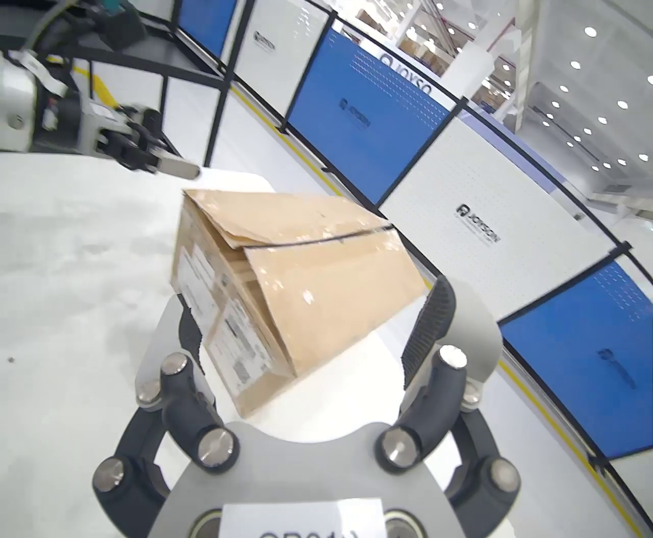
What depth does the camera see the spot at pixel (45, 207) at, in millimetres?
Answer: about 347 millimetres
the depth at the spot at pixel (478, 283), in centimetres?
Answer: about 212.0 centimetres
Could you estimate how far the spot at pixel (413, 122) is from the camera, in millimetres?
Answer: about 2007 millimetres
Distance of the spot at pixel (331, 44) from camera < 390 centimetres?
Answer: yes
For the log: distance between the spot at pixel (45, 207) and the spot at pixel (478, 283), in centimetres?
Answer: about 255.3 centimetres
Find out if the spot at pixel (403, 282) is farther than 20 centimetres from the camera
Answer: yes
